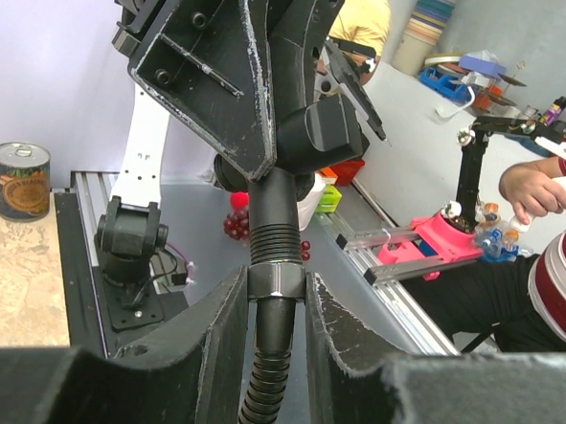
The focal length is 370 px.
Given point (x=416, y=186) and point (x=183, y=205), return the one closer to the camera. point (x=183, y=205)
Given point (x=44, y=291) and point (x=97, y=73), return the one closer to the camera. point (x=44, y=291)
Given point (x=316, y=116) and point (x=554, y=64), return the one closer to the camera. point (x=316, y=116)
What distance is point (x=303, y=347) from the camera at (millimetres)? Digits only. 593
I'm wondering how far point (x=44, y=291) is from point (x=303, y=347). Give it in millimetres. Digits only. 389
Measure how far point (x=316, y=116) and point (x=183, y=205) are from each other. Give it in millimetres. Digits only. 687
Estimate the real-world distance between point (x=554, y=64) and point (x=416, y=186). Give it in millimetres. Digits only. 1006
